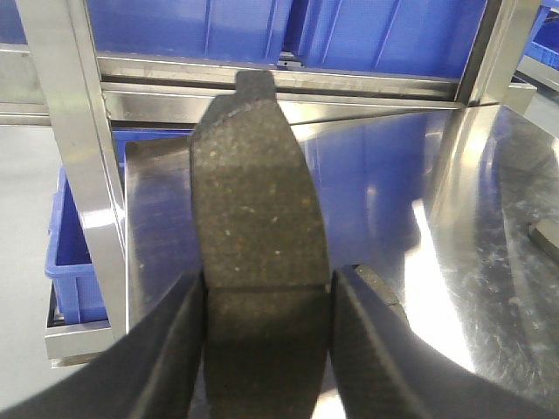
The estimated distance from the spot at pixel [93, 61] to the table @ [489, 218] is forty-eight centimetres.
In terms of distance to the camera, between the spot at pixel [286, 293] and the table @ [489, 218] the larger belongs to the table @ [489, 218].
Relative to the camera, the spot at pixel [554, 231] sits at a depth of forty-four centimetres.
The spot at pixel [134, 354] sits eight centimetres from the camera.
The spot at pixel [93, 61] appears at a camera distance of fifty centimetres.
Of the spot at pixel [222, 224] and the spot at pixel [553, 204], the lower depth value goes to the spot at pixel [222, 224].
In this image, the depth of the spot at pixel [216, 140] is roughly eleven centimetres.
